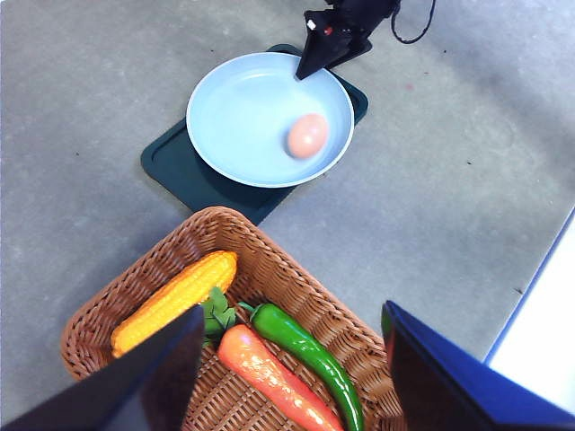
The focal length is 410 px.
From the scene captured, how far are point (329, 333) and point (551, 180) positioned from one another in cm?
35.4

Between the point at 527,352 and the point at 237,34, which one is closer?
the point at 527,352

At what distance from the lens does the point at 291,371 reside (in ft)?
1.28

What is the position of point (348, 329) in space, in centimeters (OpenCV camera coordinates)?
(4.4, 10.3, 36.4)

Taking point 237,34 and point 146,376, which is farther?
point 237,34

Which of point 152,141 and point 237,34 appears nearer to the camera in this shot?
point 152,141

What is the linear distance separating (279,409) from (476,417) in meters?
0.35

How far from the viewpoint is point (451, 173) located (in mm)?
511

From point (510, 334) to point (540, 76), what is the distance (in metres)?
0.38

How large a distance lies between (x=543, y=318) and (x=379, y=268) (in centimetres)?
18.0

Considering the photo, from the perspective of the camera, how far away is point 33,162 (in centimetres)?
49.0

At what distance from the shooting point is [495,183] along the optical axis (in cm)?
50.8

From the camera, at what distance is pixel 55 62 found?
55.8 cm

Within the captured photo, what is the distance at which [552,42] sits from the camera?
621 mm

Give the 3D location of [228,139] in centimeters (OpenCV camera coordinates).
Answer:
(-8.8, -9.4, 50.8)

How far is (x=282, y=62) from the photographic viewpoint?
54.4 cm

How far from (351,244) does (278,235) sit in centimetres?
8.4

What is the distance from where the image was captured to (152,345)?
9.6 centimetres

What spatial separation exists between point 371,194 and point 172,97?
28.9 cm

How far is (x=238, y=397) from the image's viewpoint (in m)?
0.38

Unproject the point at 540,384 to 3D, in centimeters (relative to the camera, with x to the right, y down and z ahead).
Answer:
(24.1, 17.0, 40.9)

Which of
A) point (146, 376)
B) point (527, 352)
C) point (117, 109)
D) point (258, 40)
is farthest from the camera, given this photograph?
point (258, 40)

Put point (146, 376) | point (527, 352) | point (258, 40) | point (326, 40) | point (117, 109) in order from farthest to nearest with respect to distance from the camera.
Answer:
point (258, 40) → point (117, 109) → point (326, 40) → point (527, 352) → point (146, 376)
